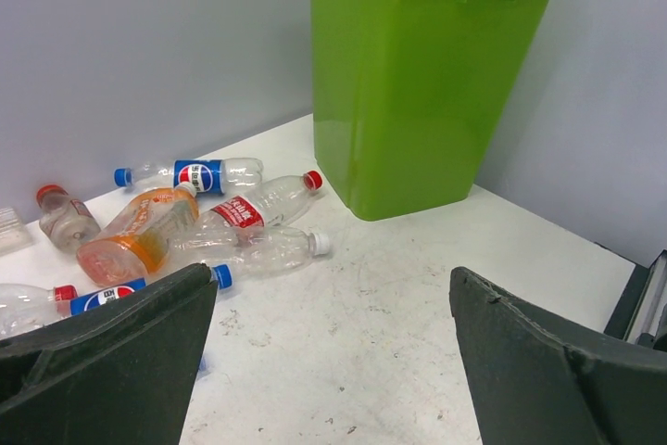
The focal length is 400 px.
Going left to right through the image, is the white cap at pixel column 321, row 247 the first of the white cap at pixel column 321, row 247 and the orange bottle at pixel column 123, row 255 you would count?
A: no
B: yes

A

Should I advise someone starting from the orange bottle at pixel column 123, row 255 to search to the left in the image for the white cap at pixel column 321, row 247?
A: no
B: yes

A

